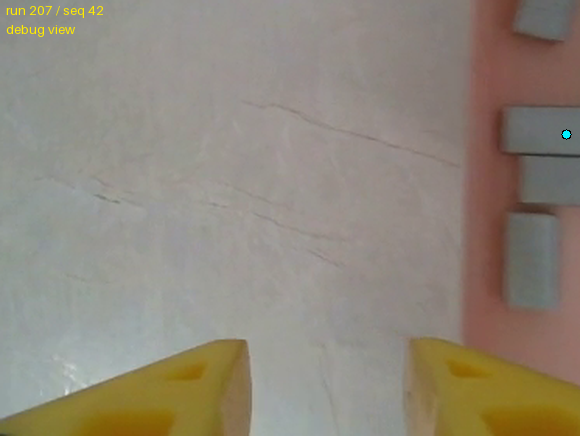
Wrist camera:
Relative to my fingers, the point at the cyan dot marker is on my right.
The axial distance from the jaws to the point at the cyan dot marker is 7.7 cm.
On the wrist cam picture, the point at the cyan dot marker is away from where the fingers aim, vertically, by 0.4 cm up.
